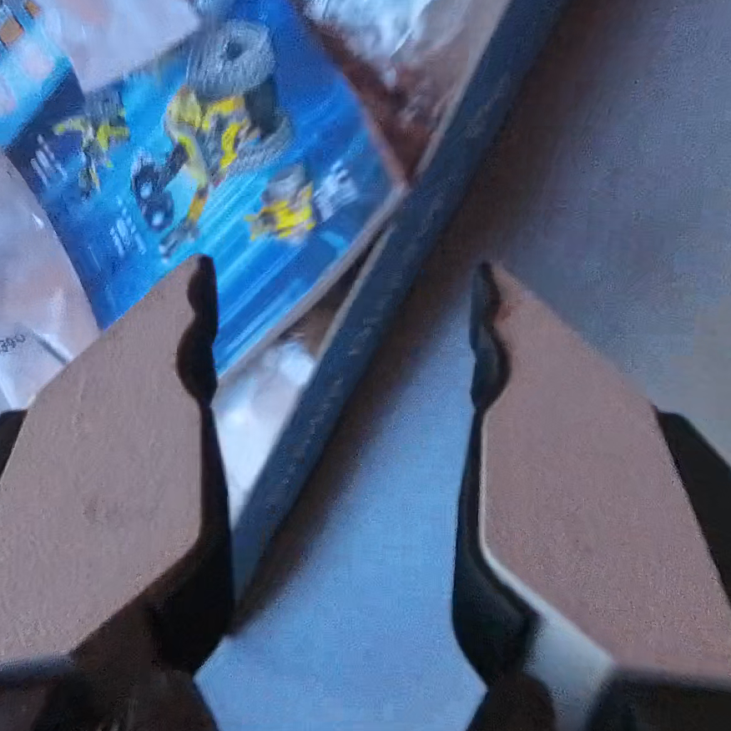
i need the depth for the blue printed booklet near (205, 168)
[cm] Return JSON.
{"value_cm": 22.2}
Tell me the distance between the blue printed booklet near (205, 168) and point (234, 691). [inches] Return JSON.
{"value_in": 8.0}
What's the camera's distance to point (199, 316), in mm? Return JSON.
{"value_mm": 110}
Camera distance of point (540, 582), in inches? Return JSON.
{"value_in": 2.8}
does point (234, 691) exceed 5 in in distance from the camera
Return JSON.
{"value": true}
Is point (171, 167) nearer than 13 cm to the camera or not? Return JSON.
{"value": false}
